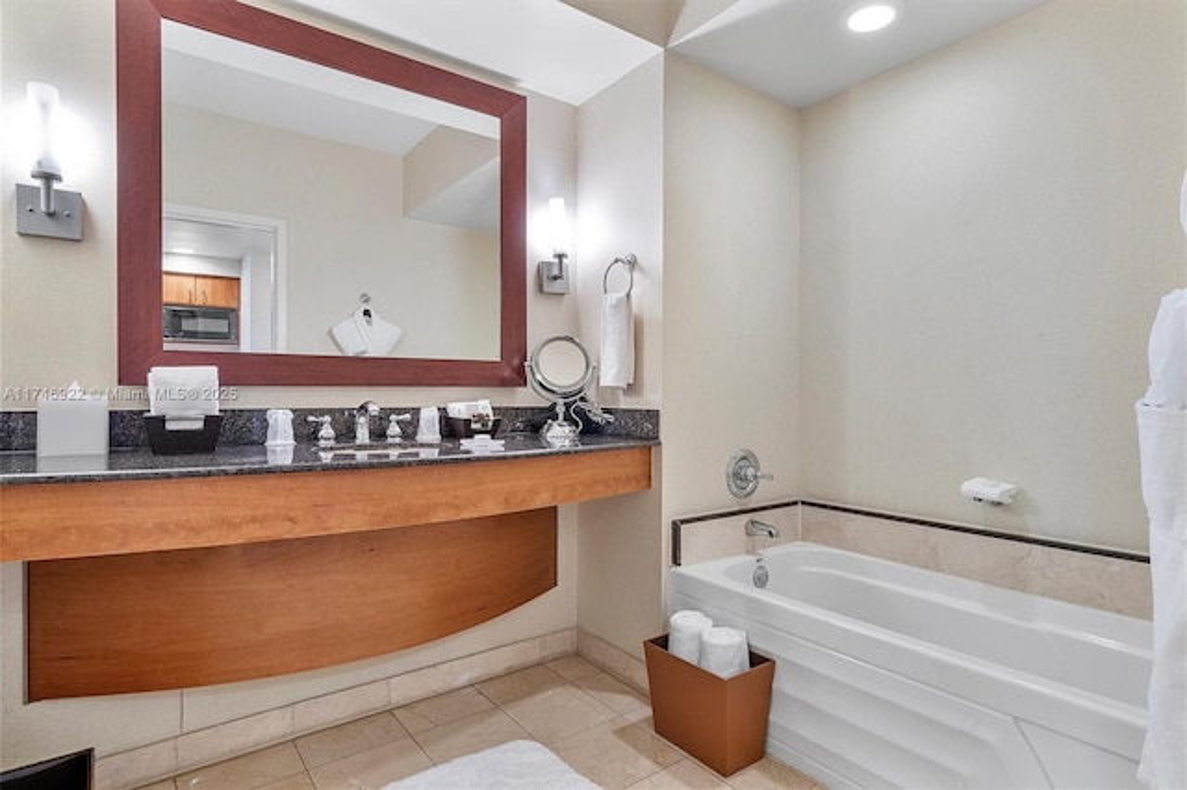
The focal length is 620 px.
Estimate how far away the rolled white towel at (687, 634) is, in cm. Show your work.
Opposite edges: (695, 610), (679, 658)
Actual span ≈ 15.9 cm
Span in pixels = √((695 − 679)² + (658 − 610)²) = 51 px
Depth = focal length × actual span / span in pixels = 620 × 15.9 / 51 = 193.3 cm
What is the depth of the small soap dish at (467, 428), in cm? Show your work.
Opposite edges: (444, 427), (500, 427)
Actual span ≈ 20.3 cm
Span in pixels = 500 − 444 = 56 px
Depth = focal length × actual span / span in pixels = 620 × 20.3 / 56 = 224.8 cm
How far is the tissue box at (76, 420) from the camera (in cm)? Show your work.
Opposite edges: (36, 424), (109, 424)
Actual span ≈ 18.5 cm
Span in pixels = 109 − 36 = 73 px
Depth = focal length × actual span / span in pixels = 620 × 18.5 / 73 = 157.1 cm
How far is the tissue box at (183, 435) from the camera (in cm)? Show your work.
Opposite edges: (146, 435), (219, 435)
Actual span ≈ 19.2 cm
Span in pixels = 219 − 146 = 73 px
Depth = focal length × actual span / span in pixels = 620 × 19.2 / 73 = 163.1 cm
